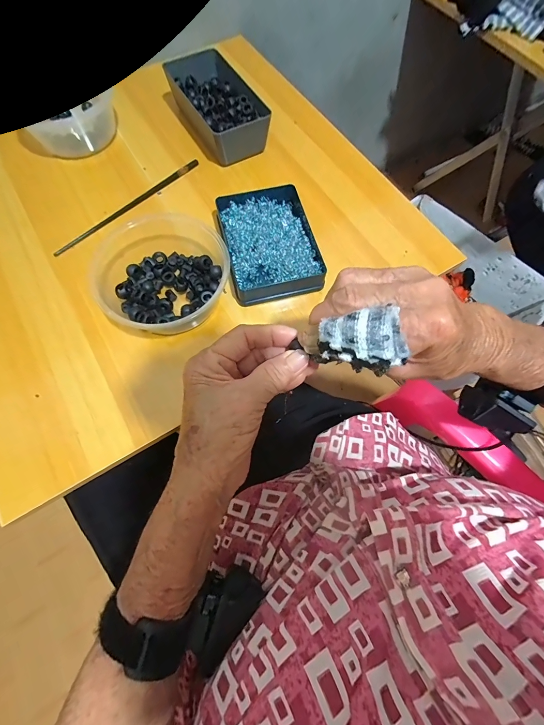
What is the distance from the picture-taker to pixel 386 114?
0.905 metres

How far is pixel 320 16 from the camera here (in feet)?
2.040

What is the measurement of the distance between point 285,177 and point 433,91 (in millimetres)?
872

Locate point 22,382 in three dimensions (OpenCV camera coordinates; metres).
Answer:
(-0.271, 0.022, 0.337)

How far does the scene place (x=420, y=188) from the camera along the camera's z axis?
1.110 m

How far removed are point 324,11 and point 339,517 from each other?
35.68 inches

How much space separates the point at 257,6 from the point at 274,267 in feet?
1.815

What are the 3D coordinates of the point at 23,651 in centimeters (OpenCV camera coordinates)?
(-51.7, 60.0, 64.4)

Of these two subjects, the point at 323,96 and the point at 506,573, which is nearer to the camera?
the point at 506,573

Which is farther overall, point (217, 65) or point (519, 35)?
point (519, 35)

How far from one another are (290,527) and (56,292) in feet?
1.244

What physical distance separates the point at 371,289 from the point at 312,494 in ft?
0.596

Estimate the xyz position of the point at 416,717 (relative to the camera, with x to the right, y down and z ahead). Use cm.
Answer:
(6.5, 16.0, 14.0)

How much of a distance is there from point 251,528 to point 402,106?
1240 millimetres

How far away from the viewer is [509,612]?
0.529 ft

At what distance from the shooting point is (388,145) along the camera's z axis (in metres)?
1.049

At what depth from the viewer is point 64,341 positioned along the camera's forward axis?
0.358 metres

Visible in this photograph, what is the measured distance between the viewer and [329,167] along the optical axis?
46.6cm

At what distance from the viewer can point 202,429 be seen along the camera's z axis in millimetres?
194

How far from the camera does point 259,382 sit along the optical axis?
0.681 feet

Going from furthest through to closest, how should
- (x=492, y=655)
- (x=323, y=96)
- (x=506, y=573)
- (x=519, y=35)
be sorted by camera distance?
(x=323, y=96) > (x=519, y=35) > (x=506, y=573) > (x=492, y=655)

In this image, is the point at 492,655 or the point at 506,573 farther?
the point at 506,573

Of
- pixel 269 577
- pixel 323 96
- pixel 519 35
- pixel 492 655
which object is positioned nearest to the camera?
pixel 492 655
